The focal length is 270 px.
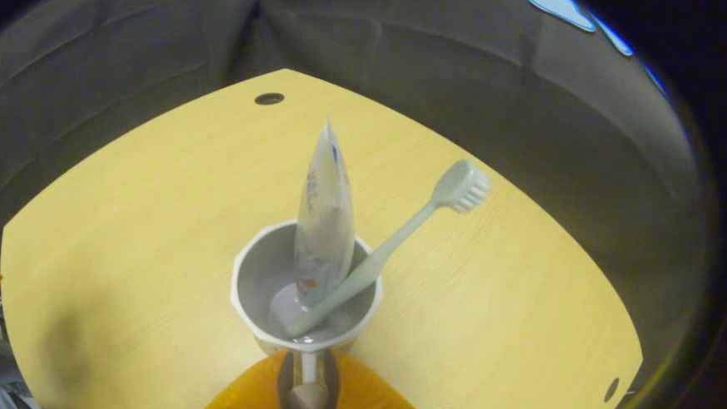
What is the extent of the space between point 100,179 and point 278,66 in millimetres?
540

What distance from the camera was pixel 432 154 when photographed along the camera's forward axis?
1.281ft

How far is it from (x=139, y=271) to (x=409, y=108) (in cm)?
50.6

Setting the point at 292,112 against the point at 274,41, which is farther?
the point at 274,41

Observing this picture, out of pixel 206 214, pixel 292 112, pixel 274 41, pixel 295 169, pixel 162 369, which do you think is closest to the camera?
pixel 162 369

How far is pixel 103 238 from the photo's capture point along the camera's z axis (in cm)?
21.2

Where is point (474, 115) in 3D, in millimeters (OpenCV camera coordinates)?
(189, -169, 392)

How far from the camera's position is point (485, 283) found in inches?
10.23

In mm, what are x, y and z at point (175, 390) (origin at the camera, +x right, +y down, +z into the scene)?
(-156, 182, 132)

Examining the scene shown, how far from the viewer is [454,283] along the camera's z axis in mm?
255

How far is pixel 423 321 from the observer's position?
223 mm

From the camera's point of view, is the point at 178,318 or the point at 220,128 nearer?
the point at 178,318

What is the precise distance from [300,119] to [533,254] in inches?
16.08

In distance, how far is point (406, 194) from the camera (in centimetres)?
32.4

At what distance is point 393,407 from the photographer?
74 millimetres

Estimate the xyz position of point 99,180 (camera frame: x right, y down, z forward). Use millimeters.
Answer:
(-413, -66, 268)

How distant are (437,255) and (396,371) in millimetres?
139

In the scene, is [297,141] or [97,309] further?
[297,141]

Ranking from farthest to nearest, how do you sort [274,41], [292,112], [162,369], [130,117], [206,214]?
1. [130,117]
2. [274,41]
3. [292,112]
4. [206,214]
5. [162,369]

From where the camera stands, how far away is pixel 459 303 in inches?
9.41

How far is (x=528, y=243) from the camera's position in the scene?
30.9cm

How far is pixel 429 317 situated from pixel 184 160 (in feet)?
1.256

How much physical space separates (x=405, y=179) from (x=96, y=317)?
42.1 cm
